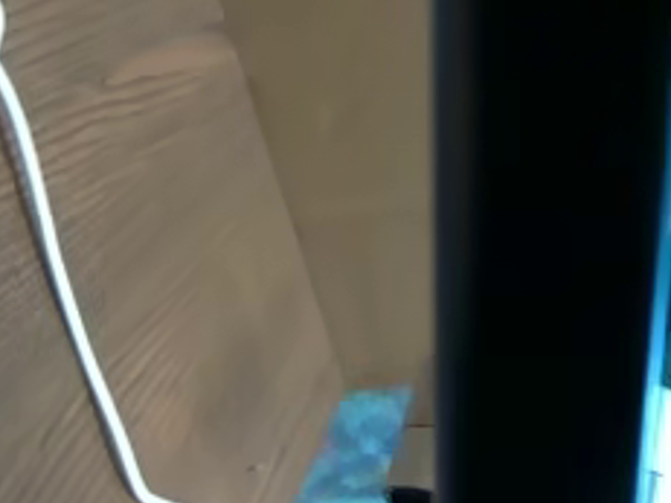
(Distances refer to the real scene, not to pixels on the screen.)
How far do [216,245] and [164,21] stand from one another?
0.192 metres

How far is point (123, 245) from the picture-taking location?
71.8 cm

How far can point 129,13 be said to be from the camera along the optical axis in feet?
2.579

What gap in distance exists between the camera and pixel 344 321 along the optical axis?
42.12 inches

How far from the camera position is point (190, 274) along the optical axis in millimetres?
802

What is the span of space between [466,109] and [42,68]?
0.661 metres

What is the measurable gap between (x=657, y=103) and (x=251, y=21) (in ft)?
3.129

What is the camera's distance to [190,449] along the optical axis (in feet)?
2.463

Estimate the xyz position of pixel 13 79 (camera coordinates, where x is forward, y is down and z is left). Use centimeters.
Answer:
(63.8, -10.6, 19.8)

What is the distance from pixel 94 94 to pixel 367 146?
338 mm

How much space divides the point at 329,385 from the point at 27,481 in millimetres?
500

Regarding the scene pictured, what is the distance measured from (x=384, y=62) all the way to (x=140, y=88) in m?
0.268

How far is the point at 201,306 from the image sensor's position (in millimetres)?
808

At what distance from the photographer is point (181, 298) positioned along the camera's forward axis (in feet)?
2.559

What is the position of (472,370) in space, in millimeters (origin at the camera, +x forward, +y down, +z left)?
(48, 6, -7)

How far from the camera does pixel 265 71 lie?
0.982 m

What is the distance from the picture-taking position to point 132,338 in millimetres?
706

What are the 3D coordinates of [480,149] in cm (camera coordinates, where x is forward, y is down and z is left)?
(4.5, -0.5, -0.7)
